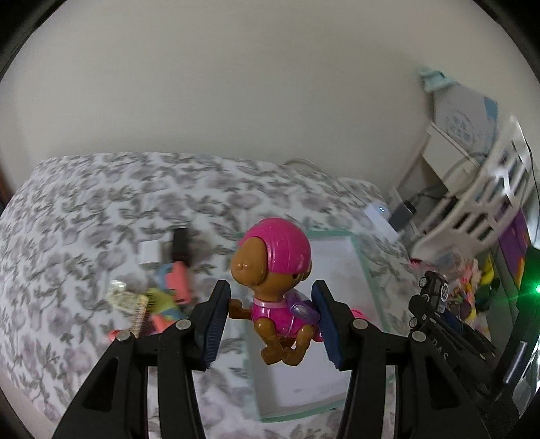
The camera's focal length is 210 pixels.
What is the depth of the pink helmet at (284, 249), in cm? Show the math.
Physical span ≈ 3.2 cm
Edges: (256, 224), (307, 270)
Span in the image = √((307 - 256)² + (270 - 224)²) = 69 px
Depth = focal length · physical span / span in the image = 210 · 3.2 / 69 = 9.7 cm
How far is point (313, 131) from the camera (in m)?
0.479
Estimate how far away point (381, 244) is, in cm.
42.4
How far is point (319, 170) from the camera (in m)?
0.563
